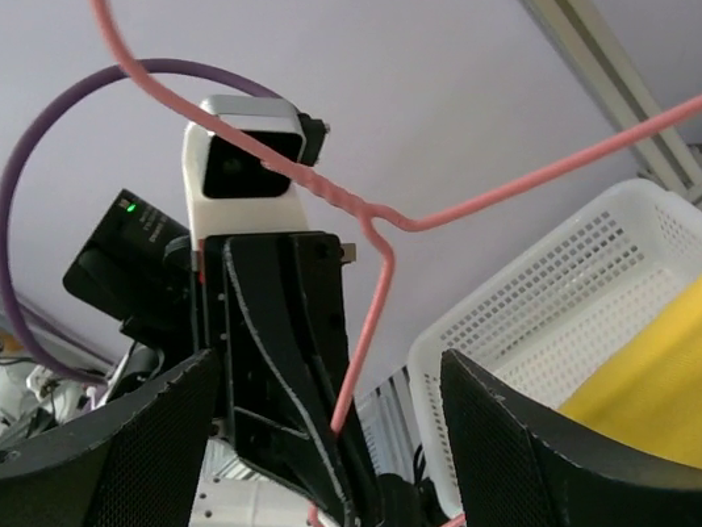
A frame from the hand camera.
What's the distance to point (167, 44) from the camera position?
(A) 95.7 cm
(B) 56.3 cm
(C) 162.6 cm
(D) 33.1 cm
(B)
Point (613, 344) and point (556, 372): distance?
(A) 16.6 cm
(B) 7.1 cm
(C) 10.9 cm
(B)
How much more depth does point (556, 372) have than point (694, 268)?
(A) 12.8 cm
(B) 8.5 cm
(B)
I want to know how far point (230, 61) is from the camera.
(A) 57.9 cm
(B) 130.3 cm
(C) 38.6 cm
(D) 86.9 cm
(A)
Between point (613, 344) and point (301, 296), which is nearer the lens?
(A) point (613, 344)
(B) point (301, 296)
(B)
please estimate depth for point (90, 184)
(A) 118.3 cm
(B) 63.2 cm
(B)
